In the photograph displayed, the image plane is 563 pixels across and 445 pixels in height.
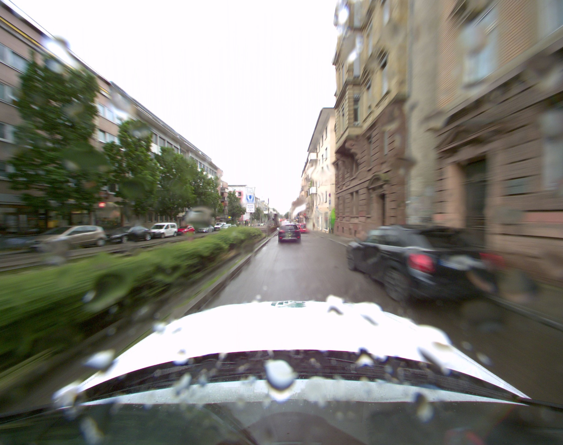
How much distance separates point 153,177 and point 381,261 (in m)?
28.0

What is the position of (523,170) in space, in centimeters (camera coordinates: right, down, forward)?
(566, -118, 501)

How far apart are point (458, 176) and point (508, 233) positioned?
2553 mm

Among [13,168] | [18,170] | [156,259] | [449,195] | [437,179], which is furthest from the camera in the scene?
[13,168]

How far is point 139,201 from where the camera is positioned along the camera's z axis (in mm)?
22987

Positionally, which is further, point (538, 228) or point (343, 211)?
point (343, 211)

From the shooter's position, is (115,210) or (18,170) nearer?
(18,170)

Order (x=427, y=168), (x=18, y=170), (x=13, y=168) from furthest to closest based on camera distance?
1. (x=13, y=168)
2. (x=18, y=170)
3. (x=427, y=168)

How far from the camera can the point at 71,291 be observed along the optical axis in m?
2.22

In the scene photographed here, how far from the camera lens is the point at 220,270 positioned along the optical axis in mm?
6474

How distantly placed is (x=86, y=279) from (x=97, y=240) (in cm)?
1714

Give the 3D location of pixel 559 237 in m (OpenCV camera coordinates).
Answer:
(5.58, 0.32, 4.29)

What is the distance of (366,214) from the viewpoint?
14.9m

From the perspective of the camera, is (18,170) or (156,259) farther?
(18,170)

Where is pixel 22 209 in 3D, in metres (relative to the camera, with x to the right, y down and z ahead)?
(-22.05, -0.96, 17.64)

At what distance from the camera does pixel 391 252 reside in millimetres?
4248

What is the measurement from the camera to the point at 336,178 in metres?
23.6

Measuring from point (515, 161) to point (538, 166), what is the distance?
1.41 feet

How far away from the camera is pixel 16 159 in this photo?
14.6 meters

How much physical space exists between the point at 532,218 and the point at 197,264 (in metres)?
8.15

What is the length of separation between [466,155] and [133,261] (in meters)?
8.84

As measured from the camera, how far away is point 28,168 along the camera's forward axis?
1396cm

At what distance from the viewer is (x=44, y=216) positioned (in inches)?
731
